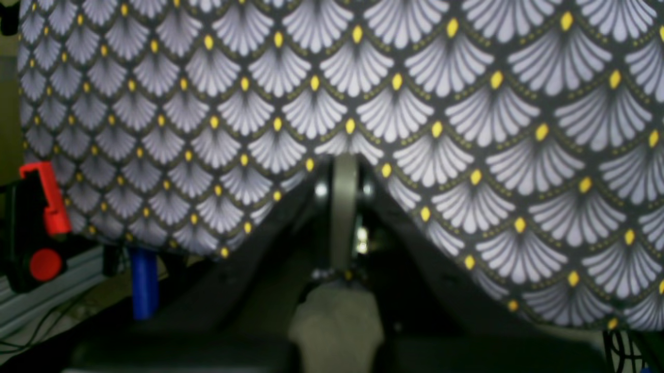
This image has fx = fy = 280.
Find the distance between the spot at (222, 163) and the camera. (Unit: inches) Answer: about 6.3 inches
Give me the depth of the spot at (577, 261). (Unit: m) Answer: about 0.118 metres
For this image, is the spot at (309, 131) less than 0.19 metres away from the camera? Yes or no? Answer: yes
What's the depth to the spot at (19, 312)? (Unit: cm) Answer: about 38.0 centimetres
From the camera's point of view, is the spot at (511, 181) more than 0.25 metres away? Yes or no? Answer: no
